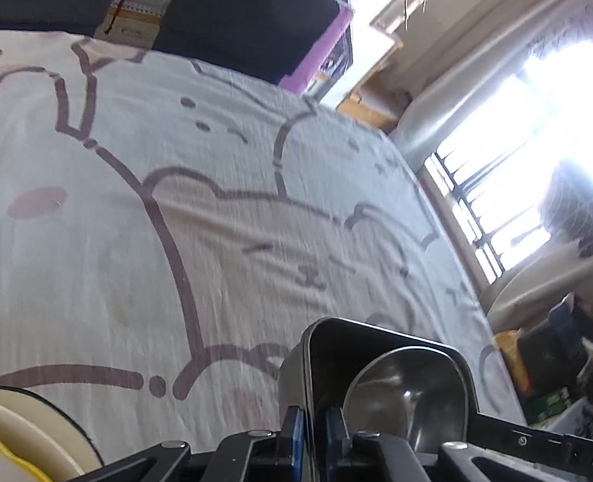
- true distance point [485, 40] to point [140, 406]: 10.1 feet.
- nearest pick (point [155, 322], point [415, 124]): Point [155, 322].
- distance from camera to point [140, 406]: 0.7 feet.
- direct distance point [155, 322]–point [368, 86]: 9.5 feet.
- point [485, 40] distance from lens: 7.9 feet.
